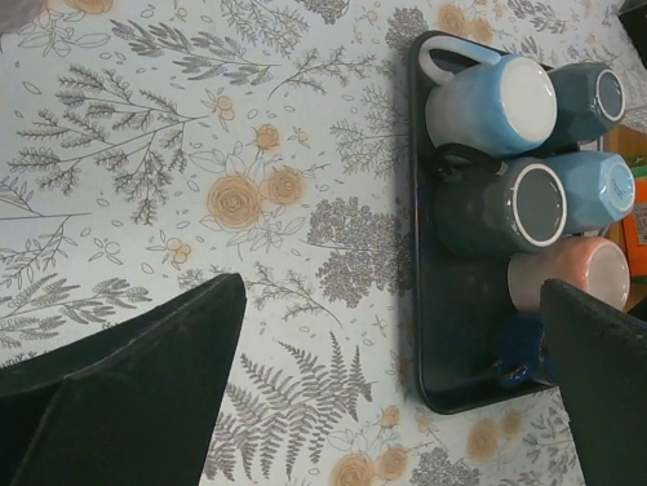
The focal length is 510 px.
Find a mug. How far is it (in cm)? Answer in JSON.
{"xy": [496, 107], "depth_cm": 40.8}
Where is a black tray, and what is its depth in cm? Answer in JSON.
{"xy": [461, 295], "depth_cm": 48.5}
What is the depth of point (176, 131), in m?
0.34
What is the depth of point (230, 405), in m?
0.35
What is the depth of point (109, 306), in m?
0.31
